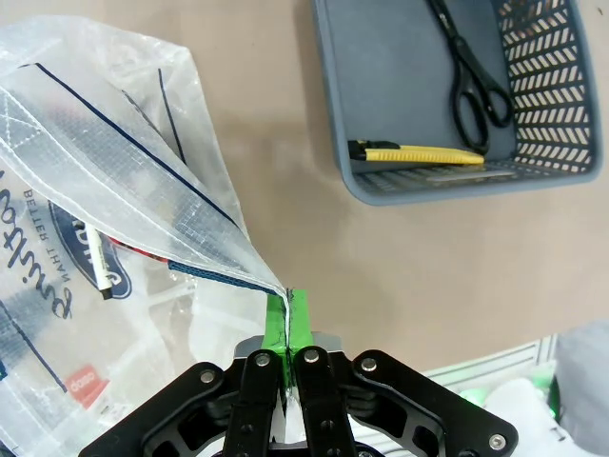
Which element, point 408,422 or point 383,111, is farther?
point 383,111

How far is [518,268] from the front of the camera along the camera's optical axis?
14.28 inches

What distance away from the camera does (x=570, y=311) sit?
0.382 m

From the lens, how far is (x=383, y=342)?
37.6cm

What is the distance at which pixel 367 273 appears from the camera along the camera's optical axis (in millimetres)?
357

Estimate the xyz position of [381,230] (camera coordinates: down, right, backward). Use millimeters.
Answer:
(-5, 78, -347)

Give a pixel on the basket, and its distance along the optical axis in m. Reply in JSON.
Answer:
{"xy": [382, 67], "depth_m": 0.313}

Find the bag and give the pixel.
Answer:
[104,180]

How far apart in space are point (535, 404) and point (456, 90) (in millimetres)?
608

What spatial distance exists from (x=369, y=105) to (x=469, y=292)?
0.781 ft

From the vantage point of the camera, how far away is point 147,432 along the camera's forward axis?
0.074 m

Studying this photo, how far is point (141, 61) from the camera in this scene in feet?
0.930

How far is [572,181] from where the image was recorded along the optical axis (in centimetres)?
22.4

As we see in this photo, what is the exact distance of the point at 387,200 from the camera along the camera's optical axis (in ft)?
0.696

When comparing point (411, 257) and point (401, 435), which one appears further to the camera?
point (411, 257)

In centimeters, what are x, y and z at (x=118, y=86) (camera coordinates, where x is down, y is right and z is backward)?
(-14.8, -18.5, -28.5)

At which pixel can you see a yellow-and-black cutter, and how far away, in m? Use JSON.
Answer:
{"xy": [414, 153], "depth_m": 0.313}

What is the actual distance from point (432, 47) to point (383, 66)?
61 mm

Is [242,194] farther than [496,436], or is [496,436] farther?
[242,194]

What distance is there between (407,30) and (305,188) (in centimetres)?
20.0
